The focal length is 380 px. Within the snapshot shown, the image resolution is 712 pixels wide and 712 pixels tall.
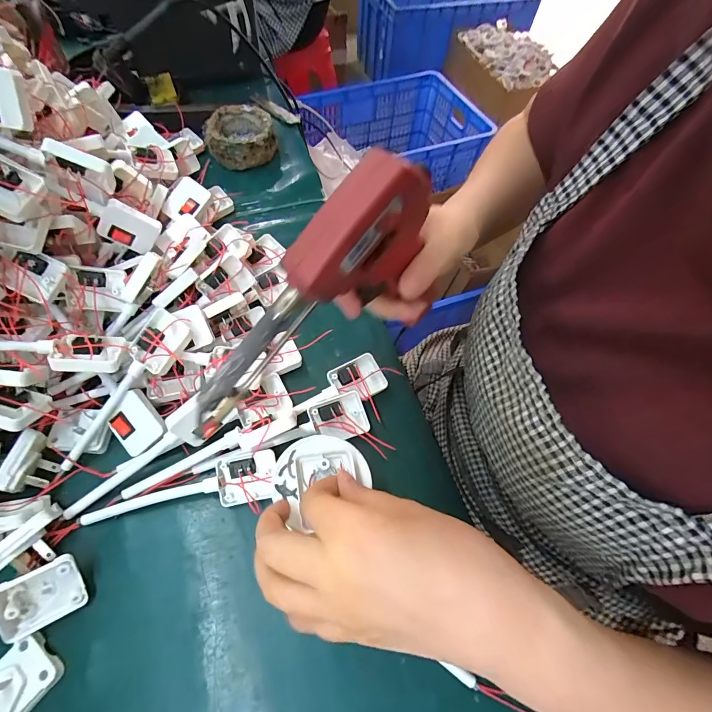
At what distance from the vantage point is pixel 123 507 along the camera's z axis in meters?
0.277

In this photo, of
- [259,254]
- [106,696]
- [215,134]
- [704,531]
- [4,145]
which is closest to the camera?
[704,531]

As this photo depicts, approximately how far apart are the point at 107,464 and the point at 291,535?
0.729 ft

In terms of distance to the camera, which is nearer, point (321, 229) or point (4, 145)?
point (321, 229)

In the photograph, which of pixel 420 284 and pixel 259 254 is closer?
pixel 420 284

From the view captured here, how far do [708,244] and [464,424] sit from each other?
0.246 m

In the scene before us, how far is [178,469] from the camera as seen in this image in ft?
0.962

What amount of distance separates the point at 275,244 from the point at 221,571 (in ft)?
1.068

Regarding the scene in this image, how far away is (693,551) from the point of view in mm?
181

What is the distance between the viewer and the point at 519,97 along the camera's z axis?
1.489m

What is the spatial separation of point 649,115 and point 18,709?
1.630 feet

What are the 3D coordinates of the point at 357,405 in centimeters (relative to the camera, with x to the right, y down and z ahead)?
(-0.1, 4.4, 33.2)

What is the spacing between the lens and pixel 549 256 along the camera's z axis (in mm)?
251

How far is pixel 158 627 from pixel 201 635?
0.102 feet

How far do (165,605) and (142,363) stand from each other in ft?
0.594

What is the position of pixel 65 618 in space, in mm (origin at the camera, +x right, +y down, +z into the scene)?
(-204, 184, 244)

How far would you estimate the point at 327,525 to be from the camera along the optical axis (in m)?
0.177

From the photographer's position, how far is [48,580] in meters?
0.243

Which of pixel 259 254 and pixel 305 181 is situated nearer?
pixel 259 254

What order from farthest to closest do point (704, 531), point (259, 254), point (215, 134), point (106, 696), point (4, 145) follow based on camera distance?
point (215, 134) > point (259, 254) > point (4, 145) > point (106, 696) > point (704, 531)

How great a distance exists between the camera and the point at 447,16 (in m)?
1.693

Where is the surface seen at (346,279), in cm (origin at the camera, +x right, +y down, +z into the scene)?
(-0.7, -4.2, 20.8)

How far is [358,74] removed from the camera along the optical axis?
2.163 m
